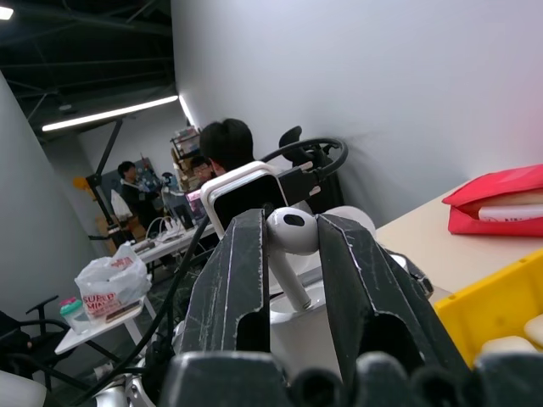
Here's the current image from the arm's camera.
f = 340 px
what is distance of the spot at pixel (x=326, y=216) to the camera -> about 3.8 inches
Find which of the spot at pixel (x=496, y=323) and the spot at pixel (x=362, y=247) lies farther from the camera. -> the spot at pixel (x=496, y=323)
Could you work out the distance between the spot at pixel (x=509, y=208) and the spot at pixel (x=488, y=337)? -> about 12.9 inches
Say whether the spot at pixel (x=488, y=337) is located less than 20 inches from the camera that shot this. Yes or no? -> yes
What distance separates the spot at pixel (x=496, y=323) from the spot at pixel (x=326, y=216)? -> about 13.7 inches
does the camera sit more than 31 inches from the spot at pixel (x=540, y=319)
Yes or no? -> no
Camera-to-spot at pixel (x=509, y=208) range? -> about 22.4 inches
